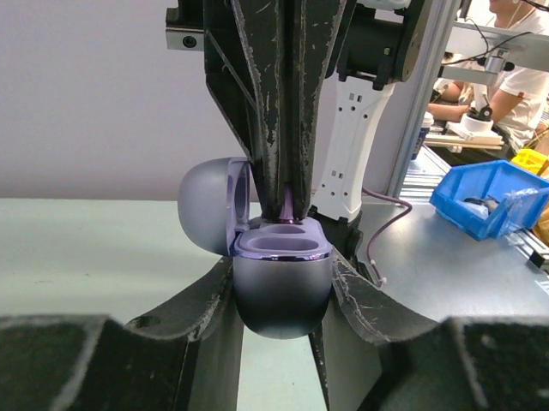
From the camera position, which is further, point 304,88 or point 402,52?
point 402,52

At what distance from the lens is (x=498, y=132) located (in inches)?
53.48

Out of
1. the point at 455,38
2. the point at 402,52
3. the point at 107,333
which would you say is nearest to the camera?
the point at 107,333

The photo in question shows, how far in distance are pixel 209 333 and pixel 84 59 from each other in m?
0.762

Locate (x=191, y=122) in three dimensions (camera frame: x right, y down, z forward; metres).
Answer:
(-0.172, -0.173, 0.778)

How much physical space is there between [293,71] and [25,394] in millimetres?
109

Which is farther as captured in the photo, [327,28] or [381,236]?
[381,236]

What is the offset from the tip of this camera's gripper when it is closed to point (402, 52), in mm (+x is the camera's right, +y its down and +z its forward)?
(138, -189, 254)

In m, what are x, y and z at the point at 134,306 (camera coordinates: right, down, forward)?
(-0.206, 0.148, 0.550)

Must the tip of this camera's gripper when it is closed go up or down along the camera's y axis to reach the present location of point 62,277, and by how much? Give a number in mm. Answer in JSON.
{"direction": "down", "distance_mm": 93}

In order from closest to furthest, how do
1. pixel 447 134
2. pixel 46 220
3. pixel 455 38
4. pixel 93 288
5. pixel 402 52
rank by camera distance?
1. pixel 402 52
2. pixel 93 288
3. pixel 46 220
4. pixel 455 38
5. pixel 447 134

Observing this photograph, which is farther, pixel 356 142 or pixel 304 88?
pixel 356 142

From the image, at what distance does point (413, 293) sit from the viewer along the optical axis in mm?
624

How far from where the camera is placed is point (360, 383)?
73mm

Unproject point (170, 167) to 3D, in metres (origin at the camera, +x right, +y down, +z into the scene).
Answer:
(-0.229, -0.084, 0.822)

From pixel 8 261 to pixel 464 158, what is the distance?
1349 mm

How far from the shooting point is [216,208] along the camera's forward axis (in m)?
0.096

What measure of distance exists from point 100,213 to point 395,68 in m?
0.604

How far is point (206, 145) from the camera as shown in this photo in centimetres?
80.6

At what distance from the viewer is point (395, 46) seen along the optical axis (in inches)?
15.92

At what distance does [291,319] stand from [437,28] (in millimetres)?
800

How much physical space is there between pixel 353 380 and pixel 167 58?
738 millimetres

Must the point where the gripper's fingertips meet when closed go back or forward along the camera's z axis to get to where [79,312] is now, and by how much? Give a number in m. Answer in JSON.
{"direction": "forward", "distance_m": 0.379}

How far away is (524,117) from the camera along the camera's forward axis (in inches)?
53.70

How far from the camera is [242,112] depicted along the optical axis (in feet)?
0.520

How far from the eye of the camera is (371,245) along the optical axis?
0.720 m

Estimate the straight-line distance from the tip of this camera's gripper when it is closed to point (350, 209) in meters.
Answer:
0.375
